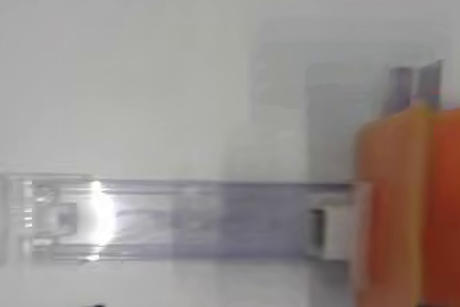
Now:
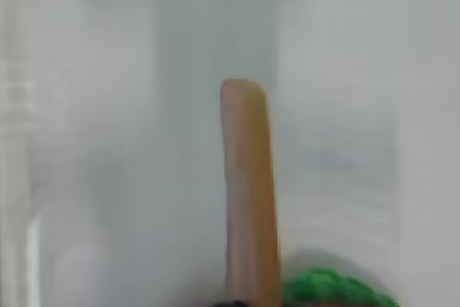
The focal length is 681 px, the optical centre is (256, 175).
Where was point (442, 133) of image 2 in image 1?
out of view
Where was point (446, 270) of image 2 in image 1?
out of view
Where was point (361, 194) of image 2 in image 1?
out of view
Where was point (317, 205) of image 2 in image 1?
out of view
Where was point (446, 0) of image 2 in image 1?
out of view
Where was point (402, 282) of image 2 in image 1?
out of view
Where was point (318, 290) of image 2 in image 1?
out of view
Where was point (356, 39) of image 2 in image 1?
out of view
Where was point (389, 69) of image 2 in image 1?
out of view
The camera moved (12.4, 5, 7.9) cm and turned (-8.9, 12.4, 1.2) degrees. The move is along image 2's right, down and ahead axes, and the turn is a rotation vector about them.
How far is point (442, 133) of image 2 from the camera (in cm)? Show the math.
In image 1: out of view, so can't triangulate
Estimated depth ≈ 29.9 cm
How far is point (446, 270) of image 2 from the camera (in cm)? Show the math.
In image 1: out of view, so can't triangulate
Estimated depth ≈ 31.3 cm
